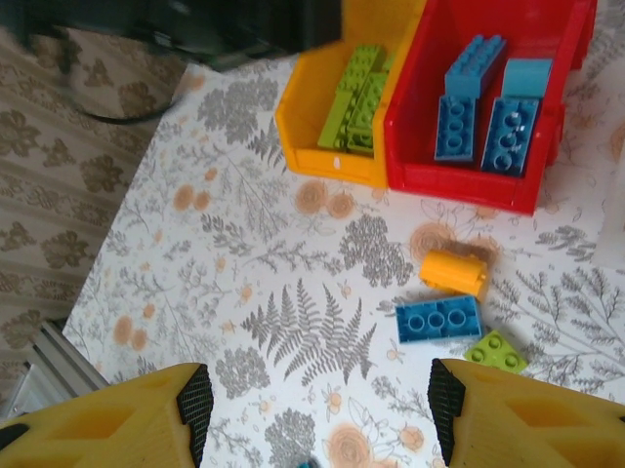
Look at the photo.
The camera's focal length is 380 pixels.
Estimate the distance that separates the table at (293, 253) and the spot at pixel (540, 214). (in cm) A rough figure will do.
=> Roughly 24 cm.
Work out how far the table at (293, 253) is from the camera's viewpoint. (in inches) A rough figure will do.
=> Roughly 16 in.
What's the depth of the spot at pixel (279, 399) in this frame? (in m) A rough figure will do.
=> Roughly 0.37 m.
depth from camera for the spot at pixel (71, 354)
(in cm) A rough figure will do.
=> Roughly 57 cm.
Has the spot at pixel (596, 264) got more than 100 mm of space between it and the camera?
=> Yes.
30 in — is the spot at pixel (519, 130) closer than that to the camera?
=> Yes.
